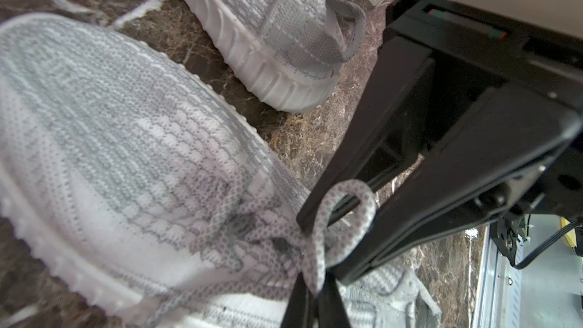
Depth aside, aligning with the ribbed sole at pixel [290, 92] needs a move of 15 millimetres to the left and 48 millimetres up.
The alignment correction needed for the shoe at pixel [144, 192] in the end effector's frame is 64 millimetres to the left and 32 millimetres up.
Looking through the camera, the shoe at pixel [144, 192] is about 92 millimetres away.
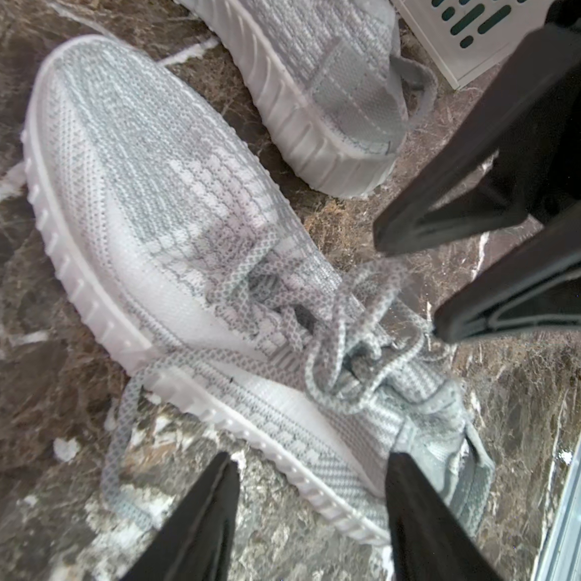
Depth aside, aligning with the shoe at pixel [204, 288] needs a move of 41 millimetres to the left and 27 millimetres up.
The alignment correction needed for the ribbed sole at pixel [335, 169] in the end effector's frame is 12 millimetres to the right and 56 millimetres up.
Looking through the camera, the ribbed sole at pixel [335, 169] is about 173 millimetres away.
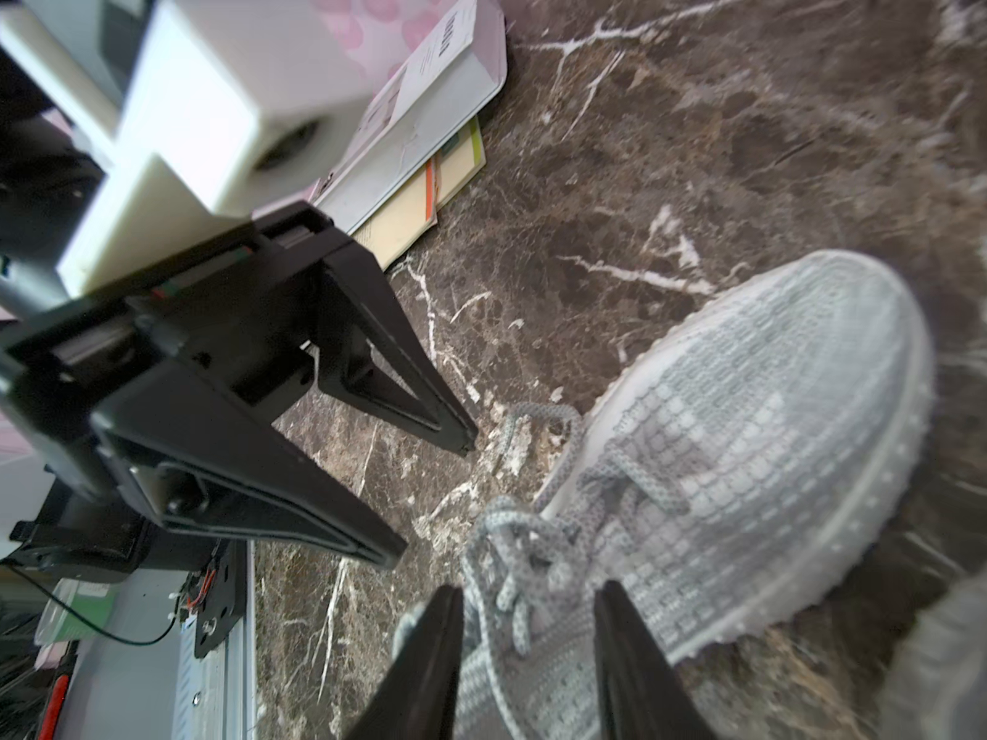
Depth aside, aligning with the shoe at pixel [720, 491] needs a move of 57 millimetres to the right and 4 millimetres up.
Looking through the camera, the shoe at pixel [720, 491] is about 121 millimetres away.
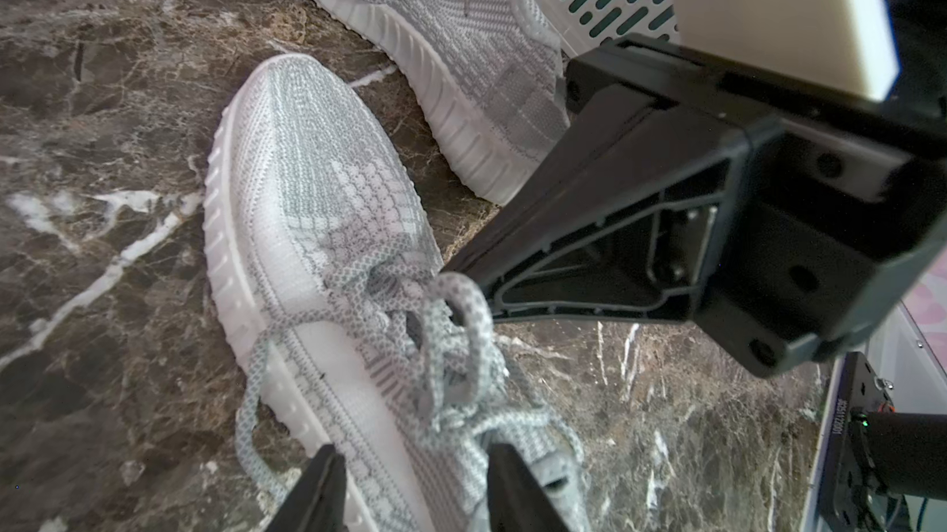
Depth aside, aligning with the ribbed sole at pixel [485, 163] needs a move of 37 millimetres to the right and 31 millimetres up.
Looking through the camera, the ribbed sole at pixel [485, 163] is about 207 millimetres away.
